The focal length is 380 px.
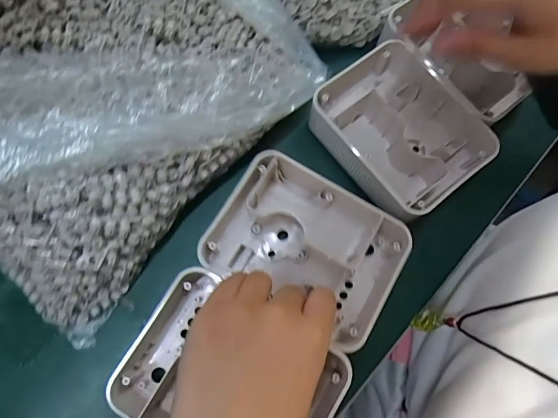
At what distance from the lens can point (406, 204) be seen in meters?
0.276

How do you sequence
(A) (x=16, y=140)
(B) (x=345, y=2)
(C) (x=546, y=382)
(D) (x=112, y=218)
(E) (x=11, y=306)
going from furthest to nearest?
(B) (x=345, y=2)
(E) (x=11, y=306)
(D) (x=112, y=218)
(A) (x=16, y=140)
(C) (x=546, y=382)

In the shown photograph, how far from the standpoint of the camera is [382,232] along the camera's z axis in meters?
0.298

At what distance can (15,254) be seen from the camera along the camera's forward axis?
24.6 cm

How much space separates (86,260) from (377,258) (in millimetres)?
213

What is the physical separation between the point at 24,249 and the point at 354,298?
0.231 metres

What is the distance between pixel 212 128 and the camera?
259 millimetres

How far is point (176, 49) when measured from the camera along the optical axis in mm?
297

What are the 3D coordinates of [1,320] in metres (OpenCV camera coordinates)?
(-0.208, 0.084, 0.282)

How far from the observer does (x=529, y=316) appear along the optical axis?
177mm

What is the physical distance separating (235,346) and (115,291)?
14.2cm

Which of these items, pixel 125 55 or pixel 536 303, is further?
pixel 125 55

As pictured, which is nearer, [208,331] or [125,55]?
[208,331]

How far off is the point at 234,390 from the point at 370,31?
312 mm

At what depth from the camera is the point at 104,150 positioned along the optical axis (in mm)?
235

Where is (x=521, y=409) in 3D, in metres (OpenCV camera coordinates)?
(0.098, 0.081, 0.151)

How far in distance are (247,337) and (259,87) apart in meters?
0.182

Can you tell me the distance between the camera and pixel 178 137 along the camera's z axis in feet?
0.822

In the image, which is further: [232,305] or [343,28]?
[343,28]

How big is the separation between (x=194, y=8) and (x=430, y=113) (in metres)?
0.216

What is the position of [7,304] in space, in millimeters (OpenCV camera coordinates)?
(-205, 72, 283)

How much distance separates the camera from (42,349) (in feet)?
0.919

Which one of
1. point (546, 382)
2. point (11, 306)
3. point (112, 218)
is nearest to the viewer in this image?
point (546, 382)
